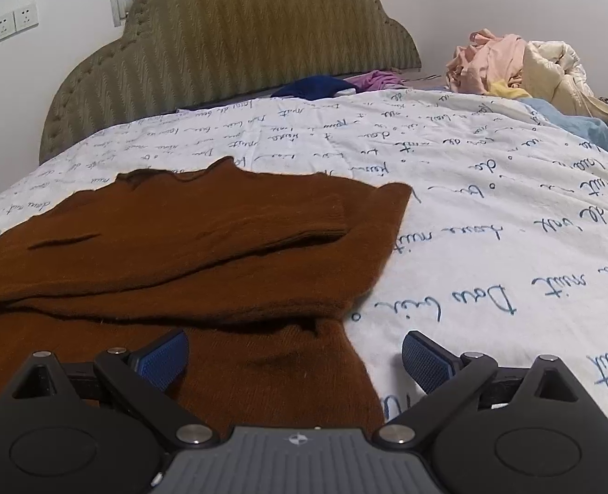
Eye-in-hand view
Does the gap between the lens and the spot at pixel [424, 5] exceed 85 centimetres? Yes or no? Yes.
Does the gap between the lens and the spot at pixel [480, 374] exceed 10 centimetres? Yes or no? No.
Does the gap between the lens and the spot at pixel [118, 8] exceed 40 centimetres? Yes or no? Yes.
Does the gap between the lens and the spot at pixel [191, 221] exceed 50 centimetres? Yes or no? No.
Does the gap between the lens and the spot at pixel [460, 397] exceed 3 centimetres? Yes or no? Yes.
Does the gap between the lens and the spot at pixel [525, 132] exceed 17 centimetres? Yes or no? Yes.
